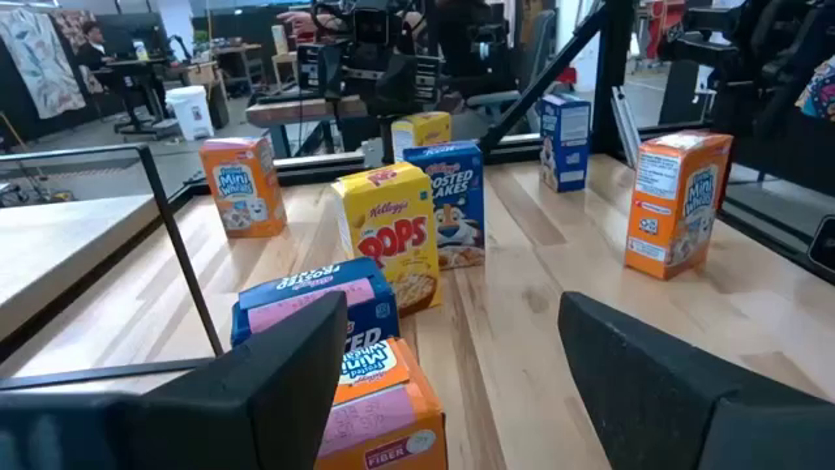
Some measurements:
Q1. Relative to the hand, does the orange cereal box at (384, 430) fall on the left or right?
A1. left

Q2. How deep is the orange cereal box at (384, 430) relative to the fingertips, in the gripper's pointing direction in inches?
A2. around 0.9 inches

Q3. side-to-side offset of the yellow cereal box at (386, 221) from fingertips
Report lengths in inches.
A3. left: 1.5 inches

